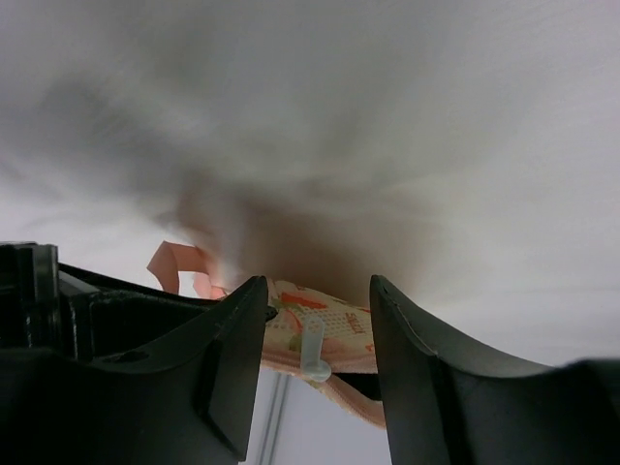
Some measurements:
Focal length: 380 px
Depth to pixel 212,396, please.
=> Close to 75 millimeters.
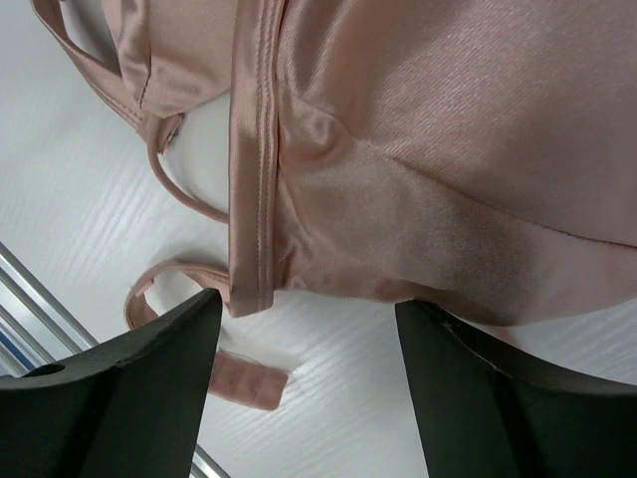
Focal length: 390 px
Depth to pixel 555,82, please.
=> Close to 105 millimeters.
